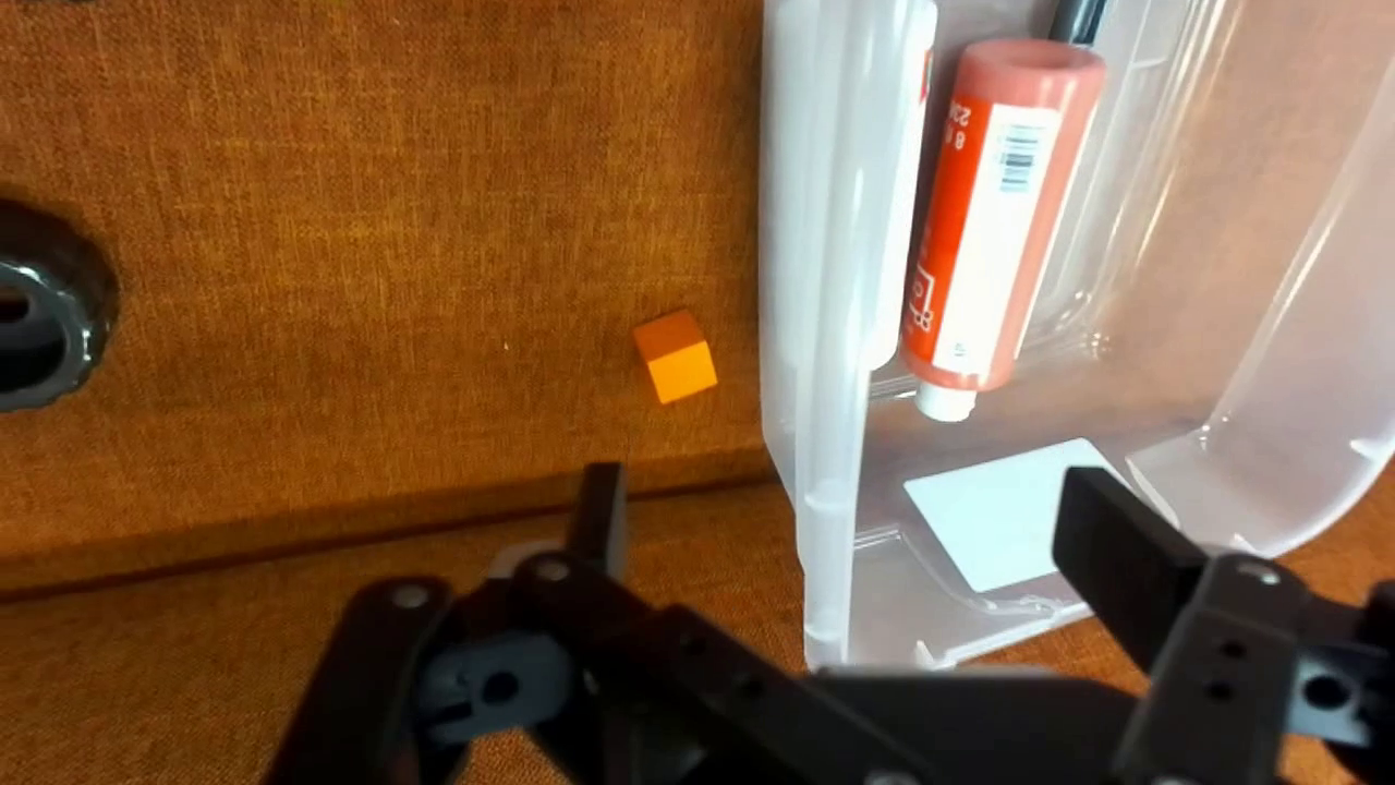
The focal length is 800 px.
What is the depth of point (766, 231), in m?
0.323
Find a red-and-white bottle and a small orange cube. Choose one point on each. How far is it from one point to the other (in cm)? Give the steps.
Red-and-white bottle: at (997, 230), depth ≈ 30.2 cm
Small orange cube: at (679, 363), depth ≈ 34.6 cm
Offset across the image ≈ 13.0 cm
Depth offset = 34.6 − 30.2 = 4.4 cm
Total distance = √(offset across the image² + depth offset²) = √(13.0² + 4.4²) = 13.7 cm
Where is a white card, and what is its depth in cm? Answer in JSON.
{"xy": [1003, 518], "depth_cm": 37.3}
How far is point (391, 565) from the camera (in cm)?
34.7
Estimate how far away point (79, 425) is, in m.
0.288
